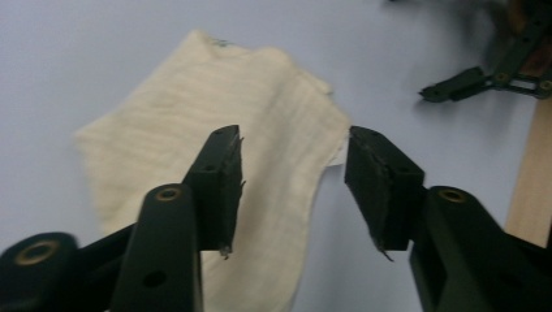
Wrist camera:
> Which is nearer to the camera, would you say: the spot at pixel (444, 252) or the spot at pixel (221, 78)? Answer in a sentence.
It looks like the spot at pixel (444, 252) is nearer.
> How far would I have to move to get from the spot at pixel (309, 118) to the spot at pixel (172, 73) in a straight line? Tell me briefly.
approx 108 mm
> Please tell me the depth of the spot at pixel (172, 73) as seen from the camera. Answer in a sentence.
Its depth is about 211 mm.
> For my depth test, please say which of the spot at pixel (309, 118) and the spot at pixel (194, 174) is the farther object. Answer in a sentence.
The spot at pixel (309, 118) is further.
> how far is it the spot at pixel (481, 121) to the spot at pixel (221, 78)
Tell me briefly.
Approximately 207 mm.
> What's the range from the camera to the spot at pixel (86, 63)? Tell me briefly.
Roughly 209 mm from the viewpoint.
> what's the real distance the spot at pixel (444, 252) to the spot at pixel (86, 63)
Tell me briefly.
Around 248 mm.
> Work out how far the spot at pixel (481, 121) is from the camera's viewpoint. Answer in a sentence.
It's 223 mm away.
